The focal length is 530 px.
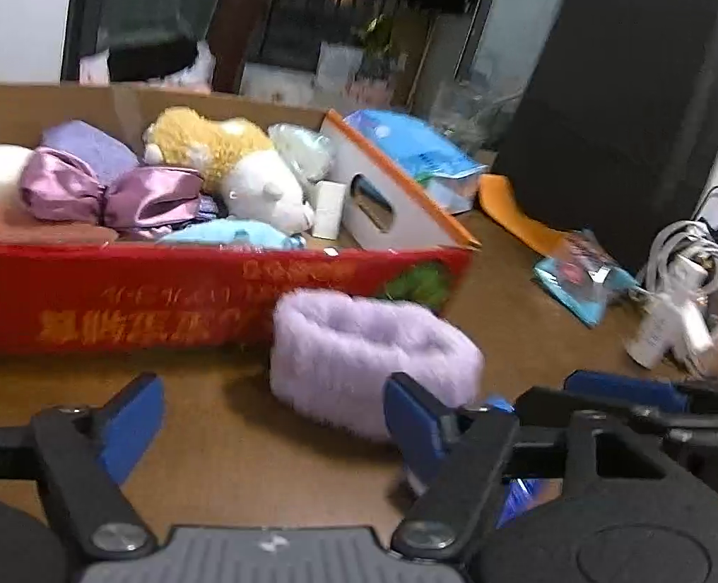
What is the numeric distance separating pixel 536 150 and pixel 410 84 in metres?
3.305

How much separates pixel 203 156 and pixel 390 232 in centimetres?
14.4

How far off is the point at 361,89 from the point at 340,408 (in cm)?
359.5

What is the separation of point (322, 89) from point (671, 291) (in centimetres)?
338.9

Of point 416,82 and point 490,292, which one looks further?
point 416,82

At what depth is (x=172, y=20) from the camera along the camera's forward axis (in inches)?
66.55

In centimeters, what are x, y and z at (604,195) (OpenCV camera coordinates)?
(26.6, -9.7, 51.7)

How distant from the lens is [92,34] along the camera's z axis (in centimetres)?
149.0

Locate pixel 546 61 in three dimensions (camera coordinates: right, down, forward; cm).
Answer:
(24.4, -27.9, 58.8)

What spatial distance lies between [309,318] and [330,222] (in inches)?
6.71

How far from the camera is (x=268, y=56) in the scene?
336.9 cm

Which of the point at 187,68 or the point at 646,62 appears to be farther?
the point at 187,68

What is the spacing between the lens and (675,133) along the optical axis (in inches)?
17.12

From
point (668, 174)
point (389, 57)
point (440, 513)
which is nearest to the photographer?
point (440, 513)

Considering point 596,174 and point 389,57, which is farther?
point 389,57

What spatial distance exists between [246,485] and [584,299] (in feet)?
1.135

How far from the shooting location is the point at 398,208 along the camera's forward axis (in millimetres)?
368

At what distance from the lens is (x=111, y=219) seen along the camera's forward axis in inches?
10.80

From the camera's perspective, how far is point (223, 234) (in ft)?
0.816

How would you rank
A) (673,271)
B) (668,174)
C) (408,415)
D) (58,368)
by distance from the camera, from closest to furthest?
1. (408,415)
2. (58,368)
3. (673,271)
4. (668,174)

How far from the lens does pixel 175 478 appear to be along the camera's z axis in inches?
7.94

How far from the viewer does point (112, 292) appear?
0.695 feet

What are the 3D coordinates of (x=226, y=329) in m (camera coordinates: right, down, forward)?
(-0.066, 0.019, 0.257)
